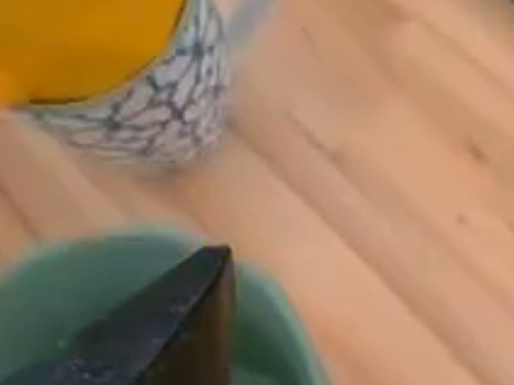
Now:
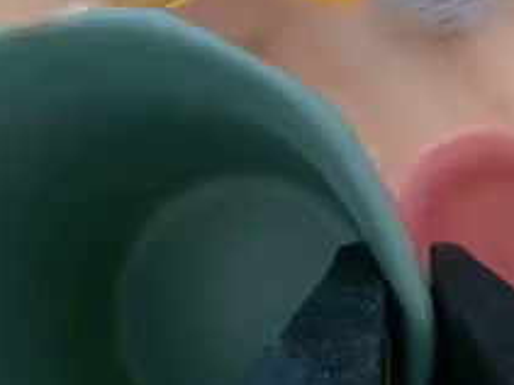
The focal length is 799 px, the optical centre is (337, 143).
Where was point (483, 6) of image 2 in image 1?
[193, 130]
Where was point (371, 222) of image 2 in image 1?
moved
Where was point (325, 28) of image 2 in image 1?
[18, 172]
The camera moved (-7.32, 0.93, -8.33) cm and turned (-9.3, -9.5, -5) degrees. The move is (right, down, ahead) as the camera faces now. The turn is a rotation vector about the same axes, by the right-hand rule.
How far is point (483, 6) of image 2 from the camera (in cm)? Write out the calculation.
In image 1: (193, 130)
Lens distortion: small
Without the rotation = (193, 130) rotated by (9.3, 9.5, 5) degrees = (333, -7)
Shift in x = 333 - 483 = -150 px
Pixels from centre = 333 - 337 = -4 px
Depth = (focal length × move right - pixels from centre × move ahead) / shift = (799 × (-7.32) - (-4) × (-8.33)) / (-150) = (-5848.68 - 33.32) / (-150) = -5882 / (-150) = 39.2 cm
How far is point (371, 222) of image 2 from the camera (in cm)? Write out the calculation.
In image 1: it moved, so can't triangulate
Depth by eye ≈ 9.2 cm
